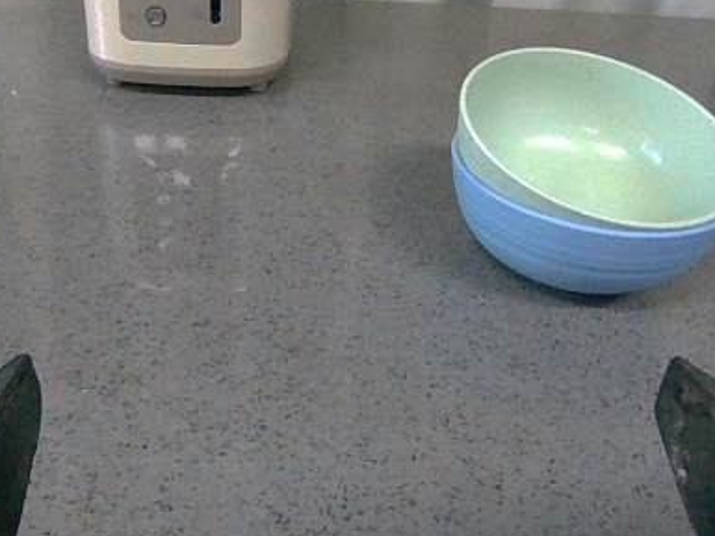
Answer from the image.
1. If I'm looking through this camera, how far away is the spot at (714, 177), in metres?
0.38 m
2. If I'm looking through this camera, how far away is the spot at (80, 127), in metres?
0.48 m
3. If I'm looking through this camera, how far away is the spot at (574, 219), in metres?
0.33 m
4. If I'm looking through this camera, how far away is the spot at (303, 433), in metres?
0.29 m
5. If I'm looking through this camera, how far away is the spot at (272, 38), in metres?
0.52 m
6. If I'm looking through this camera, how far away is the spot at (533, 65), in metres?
0.41 m
